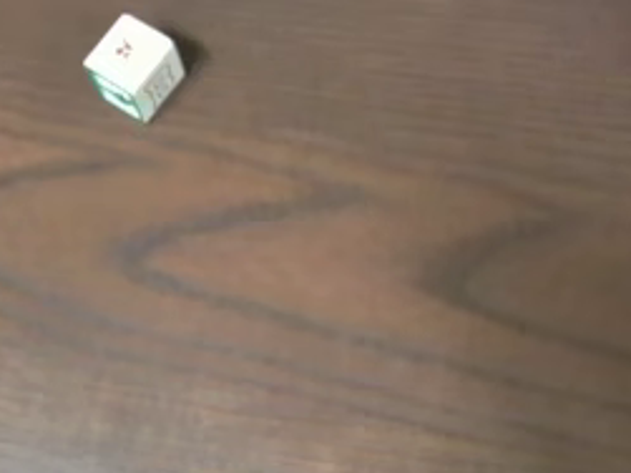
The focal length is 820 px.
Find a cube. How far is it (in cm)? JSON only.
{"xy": [134, 61], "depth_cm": 36.1}
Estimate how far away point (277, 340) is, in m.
0.348
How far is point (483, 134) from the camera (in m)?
0.352
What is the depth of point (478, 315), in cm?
33.4
